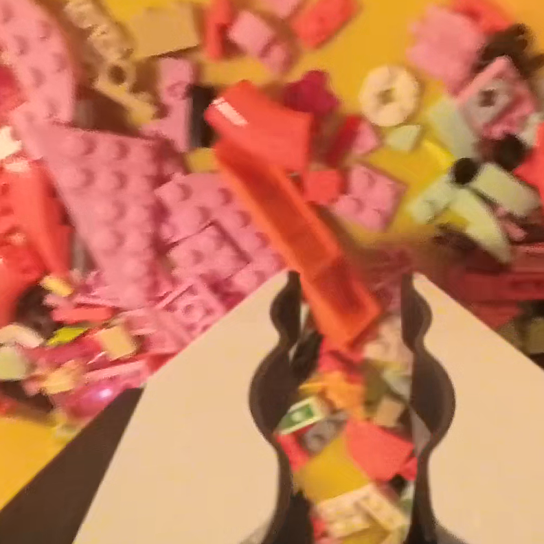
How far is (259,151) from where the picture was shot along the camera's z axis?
6.21 inches

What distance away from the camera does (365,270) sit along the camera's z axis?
17.4cm

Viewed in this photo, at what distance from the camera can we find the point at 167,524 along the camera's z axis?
2.80 inches

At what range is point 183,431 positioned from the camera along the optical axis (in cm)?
8.6

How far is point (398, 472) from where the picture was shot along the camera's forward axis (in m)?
0.186

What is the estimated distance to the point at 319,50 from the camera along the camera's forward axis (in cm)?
16.3

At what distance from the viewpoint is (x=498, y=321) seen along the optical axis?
17.0cm
